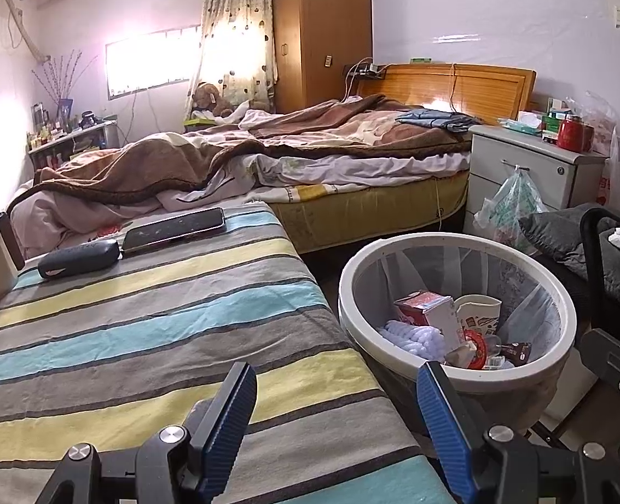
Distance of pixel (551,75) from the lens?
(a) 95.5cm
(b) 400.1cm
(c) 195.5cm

a

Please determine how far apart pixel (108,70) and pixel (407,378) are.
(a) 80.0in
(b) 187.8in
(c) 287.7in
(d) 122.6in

d

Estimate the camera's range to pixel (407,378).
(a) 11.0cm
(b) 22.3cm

b

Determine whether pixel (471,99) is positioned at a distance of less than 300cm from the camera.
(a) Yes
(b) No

a

